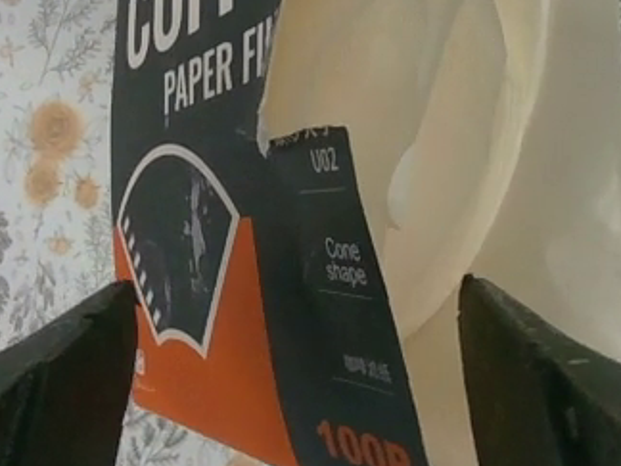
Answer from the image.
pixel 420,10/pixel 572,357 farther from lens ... pixel 420,10
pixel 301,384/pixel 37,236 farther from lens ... pixel 37,236
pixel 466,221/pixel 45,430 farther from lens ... pixel 466,221
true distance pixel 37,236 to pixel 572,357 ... 52.8 centimeters
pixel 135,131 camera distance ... 19.9 centimeters
